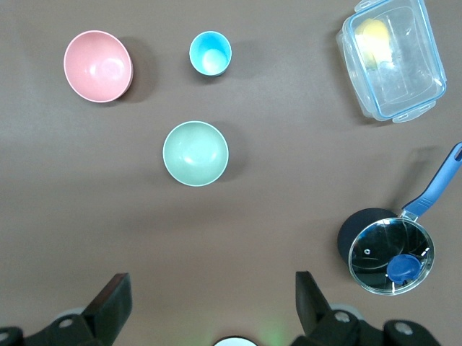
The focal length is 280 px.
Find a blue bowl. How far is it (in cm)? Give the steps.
Pixel: (211, 53)
Edge pixels: (210, 31), (210, 75)
Span in the image = 75 - 31 = 44 px
Physical span ~ 8.5 cm
Depth = focal length * physical span / span in the image = 280 * 8.5 / 44 = 54.1 cm
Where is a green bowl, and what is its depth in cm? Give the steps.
Pixel: (196, 154)
Edge pixels: (162, 153), (228, 153)
Span in the image = 228 - 162 = 66 px
Physical span ~ 13.7 cm
Depth = focal length * physical span / span in the image = 280 * 13.7 / 66 = 58.1 cm
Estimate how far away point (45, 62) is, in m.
0.592
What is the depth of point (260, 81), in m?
0.583
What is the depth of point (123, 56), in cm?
55.8
